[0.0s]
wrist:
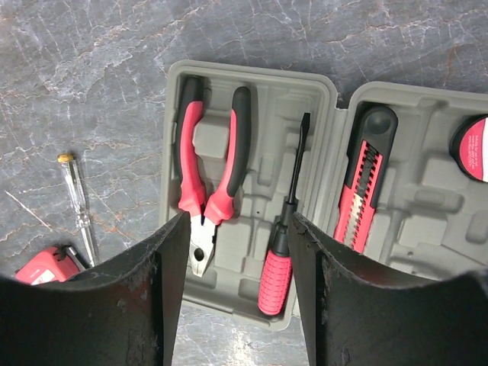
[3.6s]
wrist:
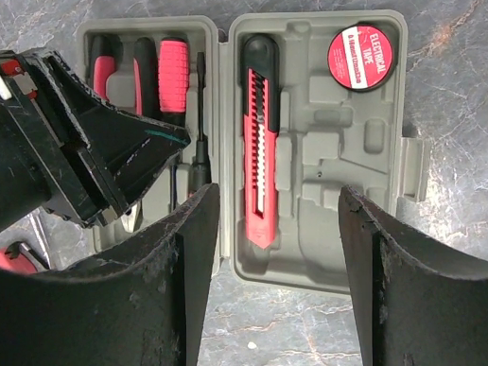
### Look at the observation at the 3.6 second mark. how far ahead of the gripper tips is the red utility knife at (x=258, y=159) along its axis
9 cm

